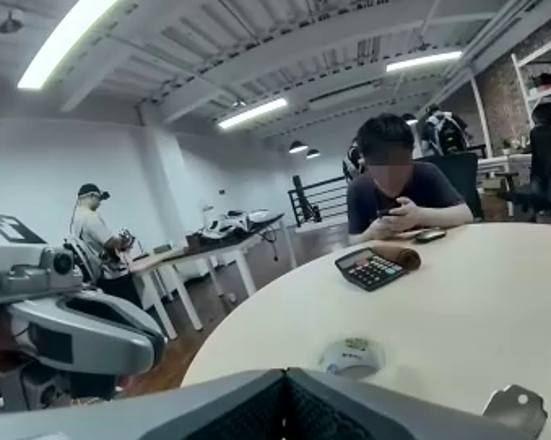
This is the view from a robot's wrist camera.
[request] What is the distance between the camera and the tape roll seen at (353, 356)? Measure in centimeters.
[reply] ~28.5 cm
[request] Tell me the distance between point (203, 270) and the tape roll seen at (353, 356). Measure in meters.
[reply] ~3.917 m
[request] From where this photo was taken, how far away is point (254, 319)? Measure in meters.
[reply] ~0.523 m
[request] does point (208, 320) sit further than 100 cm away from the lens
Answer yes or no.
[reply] yes
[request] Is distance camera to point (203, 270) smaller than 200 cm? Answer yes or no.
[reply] no
